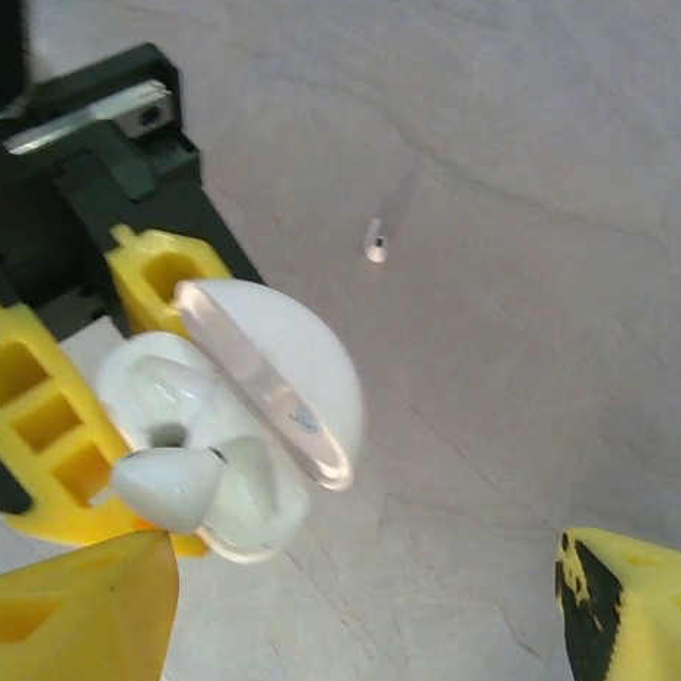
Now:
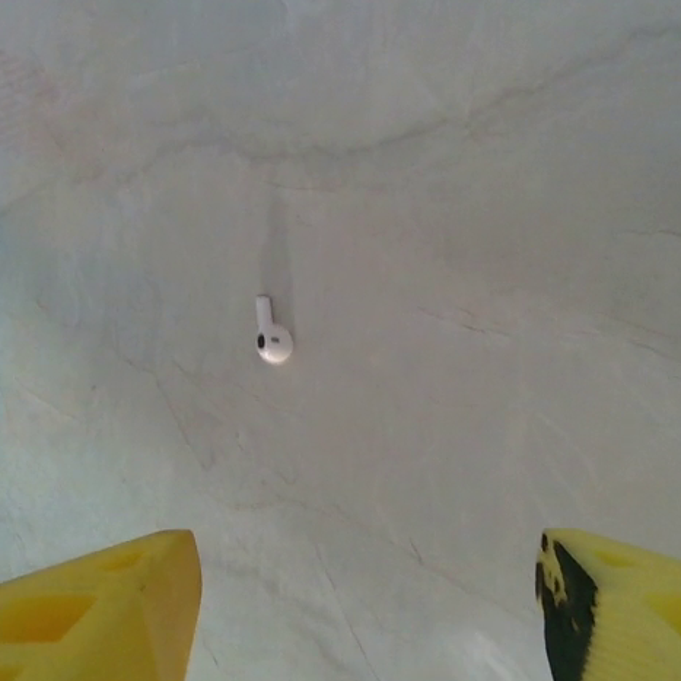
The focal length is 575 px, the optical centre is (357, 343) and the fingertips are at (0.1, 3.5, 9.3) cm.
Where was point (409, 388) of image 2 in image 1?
[453, 319]
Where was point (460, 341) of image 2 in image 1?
[495, 312]
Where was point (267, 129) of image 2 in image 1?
[426, 131]
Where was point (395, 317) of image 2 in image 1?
[463, 279]
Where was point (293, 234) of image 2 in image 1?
[416, 198]
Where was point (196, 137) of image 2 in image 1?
[368, 97]
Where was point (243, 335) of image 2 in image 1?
[347, 231]
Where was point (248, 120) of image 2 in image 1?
[415, 117]
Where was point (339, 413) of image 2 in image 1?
[399, 310]
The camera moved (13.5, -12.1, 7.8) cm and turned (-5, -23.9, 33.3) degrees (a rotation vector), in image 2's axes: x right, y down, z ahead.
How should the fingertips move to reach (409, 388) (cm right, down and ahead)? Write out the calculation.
Same point in image 1: (453, 319)
Lens distortion: small
Corrected for the turn = (453, 319) rotated by (5, 23.9, -33.3) degrees = (670, 128)
Shift in x = 670 − 409 = 261 px
Pixels from centre = 670 − 357 = 313 px
Depth = (focal length × move right − pixels from centre × move ahead) / shift = (575 × 13.5 − 313 × 7.8) / 261 = (7762.5 − 2441.4) / 261 = 5321.1 / 261 = 20.4 cm
Right of the camera = (x − centre x) × depth / focal length = (409 − 357) × 20.4 / 575 = 1.8 cm
Down from the camera = (y − centre y) × depth / focal length = (388 − 343) × 20.4 / 575 = 1.6 cm
Offset = (right, down, depth) − fingertips = (1.8, 1.6, 20.4) − (0.1, 3.5, 9.3) = (1.7, -1.9, 11.1) cm
Between the fingers? no
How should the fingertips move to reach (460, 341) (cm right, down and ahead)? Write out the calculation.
Same point in image 1: (495, 312)
Lens distortion: small
Corrected for the turn = (495, 312) rotated by (5, 23.9, -33.3) degrees = (715, 87)
Shift in x = 715 − 460 = 255 px
Pixels from centre = 715 − 357 = 358 px
Depth = (focal length × move right − pixels from centre × move ahead) / shift = (575 × 13.5 − 358 × 7.8) / 255 = (7762.5 − 2792.4) / 255 = 4970.1 / 255 = 19.5 cm
Right of the camera = (x − centre x) × depth / focal length = (460 − 357) × 19.5 / 575 = 3.5 cm
Down from the camera = (y − centre y) × depth / focal length = (341 − 343) × 19.5 / 575 = -0.1 cm
Offset = (right, down, depth) − fingertips = (3.5, -0.1, 19.5) − (0.1, 3.5, 9.3) = (3.4, -3.6, 10.2) cm
Between the fingers? no
